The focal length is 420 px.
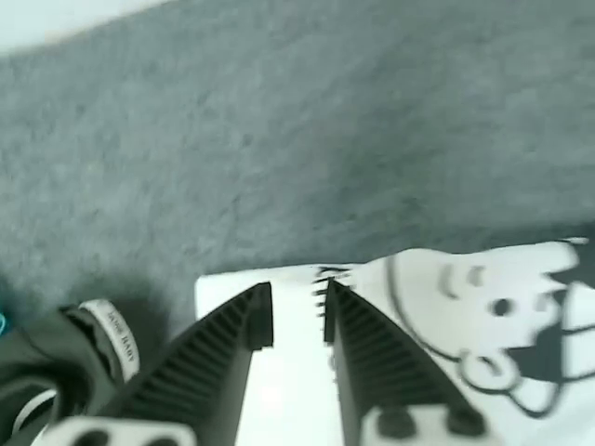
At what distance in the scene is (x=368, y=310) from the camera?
0.119 meters

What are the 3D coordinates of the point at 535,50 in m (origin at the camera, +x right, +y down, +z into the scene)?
(0.126, -0.087, 0.216)

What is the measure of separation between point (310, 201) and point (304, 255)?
31mm

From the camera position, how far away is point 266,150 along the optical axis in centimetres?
24.1

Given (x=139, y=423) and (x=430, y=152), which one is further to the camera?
(x=430, y=152)

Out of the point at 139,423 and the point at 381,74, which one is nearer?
the point at 139,423

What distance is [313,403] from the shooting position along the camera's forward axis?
210 mm

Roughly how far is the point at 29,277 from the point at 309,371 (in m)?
0.182

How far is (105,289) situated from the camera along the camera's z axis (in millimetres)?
255

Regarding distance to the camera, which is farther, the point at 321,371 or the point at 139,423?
the point at 321,371

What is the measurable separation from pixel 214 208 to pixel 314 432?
130 millimetres

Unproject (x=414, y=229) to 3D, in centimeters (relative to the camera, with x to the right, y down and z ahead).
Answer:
(6.7, 0.5, 22.5)

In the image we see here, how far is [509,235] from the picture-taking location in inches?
8.59

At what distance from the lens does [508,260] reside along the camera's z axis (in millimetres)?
200

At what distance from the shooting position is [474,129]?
220mm

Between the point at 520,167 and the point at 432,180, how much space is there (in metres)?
0.043

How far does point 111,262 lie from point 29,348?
62 millimetres

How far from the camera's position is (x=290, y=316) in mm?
212

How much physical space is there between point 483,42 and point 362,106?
68 millimetres

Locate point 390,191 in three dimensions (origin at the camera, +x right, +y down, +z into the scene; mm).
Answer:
(56, -16, 227)

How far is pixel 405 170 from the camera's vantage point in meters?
0.226
